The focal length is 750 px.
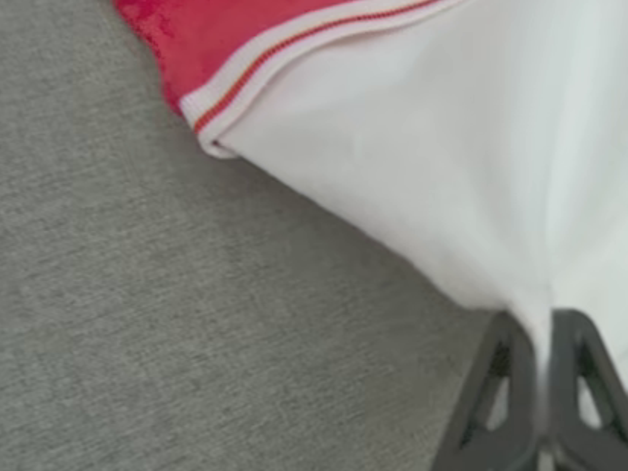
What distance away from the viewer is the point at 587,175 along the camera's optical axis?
0.128 m

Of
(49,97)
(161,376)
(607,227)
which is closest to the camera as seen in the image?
(607,227)

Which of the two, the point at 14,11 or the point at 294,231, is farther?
the point at 14,11

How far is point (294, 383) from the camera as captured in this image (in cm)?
18.9

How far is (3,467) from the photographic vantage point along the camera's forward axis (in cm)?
18.1

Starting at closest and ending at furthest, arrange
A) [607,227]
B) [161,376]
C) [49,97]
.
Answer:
[607,227], [161,376], [49,97]

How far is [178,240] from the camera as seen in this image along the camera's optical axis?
0.201 meters

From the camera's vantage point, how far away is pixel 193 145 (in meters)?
0.211

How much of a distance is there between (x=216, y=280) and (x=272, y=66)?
5.3cm

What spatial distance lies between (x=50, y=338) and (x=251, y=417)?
4.7 centimetres

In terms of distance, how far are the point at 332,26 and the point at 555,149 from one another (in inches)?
3.09

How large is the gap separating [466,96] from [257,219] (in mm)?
75

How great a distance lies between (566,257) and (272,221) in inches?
3.96

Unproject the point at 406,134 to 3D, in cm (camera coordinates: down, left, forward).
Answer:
(-2.0, -1.8, 14.9)

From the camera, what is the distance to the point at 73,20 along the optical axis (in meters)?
0.225

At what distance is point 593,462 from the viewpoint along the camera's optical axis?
0.071 meters

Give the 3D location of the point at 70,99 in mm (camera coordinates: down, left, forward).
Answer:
(-34, 58, 215)

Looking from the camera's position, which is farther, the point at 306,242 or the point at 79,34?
the point at 79,34

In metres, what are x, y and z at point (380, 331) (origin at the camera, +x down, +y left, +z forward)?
(0.025, -0.016, 0.194)

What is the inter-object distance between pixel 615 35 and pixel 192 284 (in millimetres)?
115

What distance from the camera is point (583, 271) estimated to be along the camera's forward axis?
117mm

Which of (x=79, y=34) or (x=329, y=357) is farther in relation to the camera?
(x=79, y=34)

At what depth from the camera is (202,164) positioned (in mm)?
209
